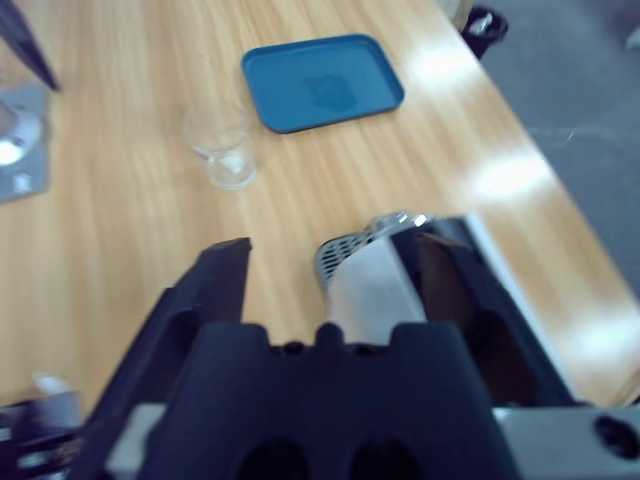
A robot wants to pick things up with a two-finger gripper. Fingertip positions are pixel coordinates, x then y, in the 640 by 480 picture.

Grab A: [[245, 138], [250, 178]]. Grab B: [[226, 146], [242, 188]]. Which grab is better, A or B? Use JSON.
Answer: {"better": "B", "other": "slips"}

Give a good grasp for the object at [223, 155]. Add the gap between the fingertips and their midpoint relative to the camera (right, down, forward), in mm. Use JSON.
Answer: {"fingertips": [[215, 147], [219, 187]], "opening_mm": 65, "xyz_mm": [-150, -118, 401]}

